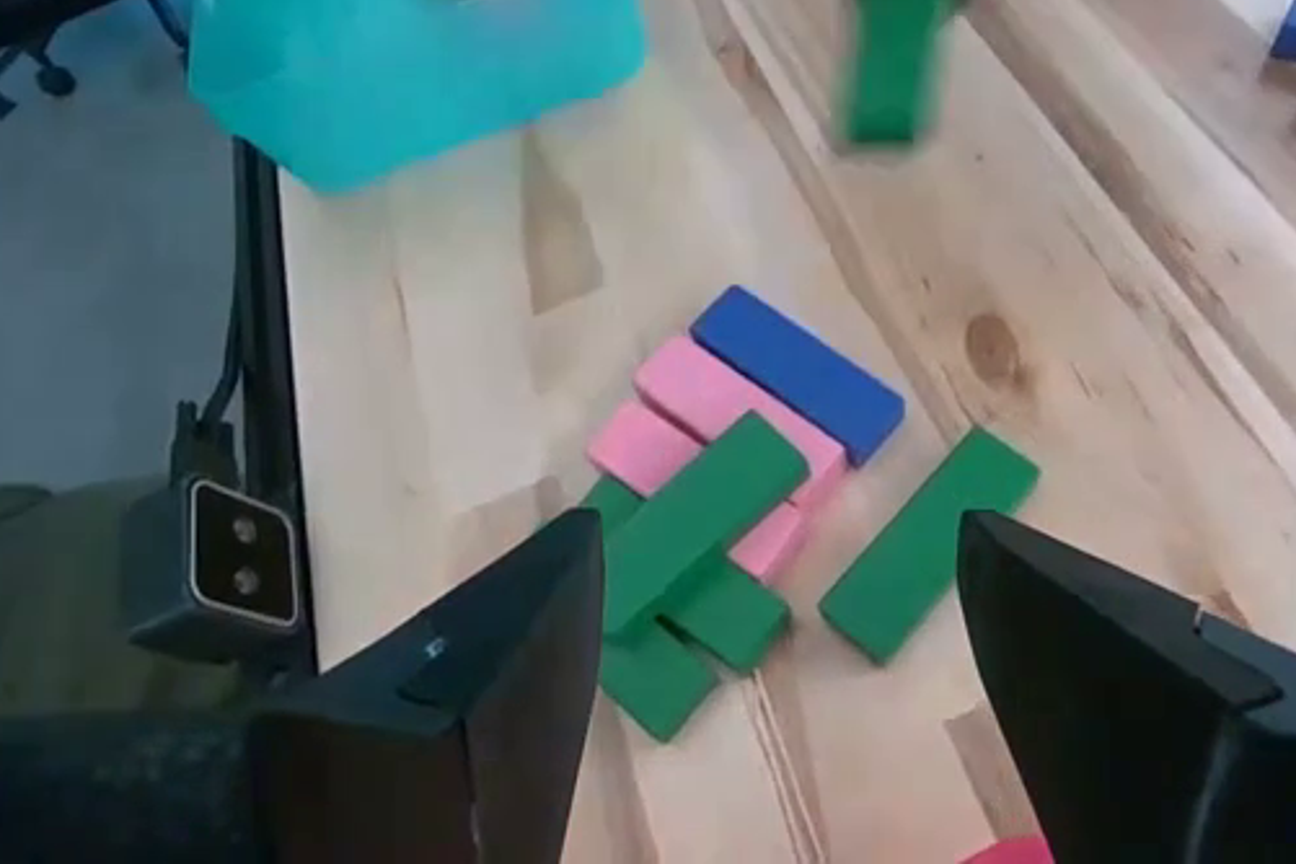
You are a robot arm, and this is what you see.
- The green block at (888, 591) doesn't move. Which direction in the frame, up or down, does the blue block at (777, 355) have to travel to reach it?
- Down
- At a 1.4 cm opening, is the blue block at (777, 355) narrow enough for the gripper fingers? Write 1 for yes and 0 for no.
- 0
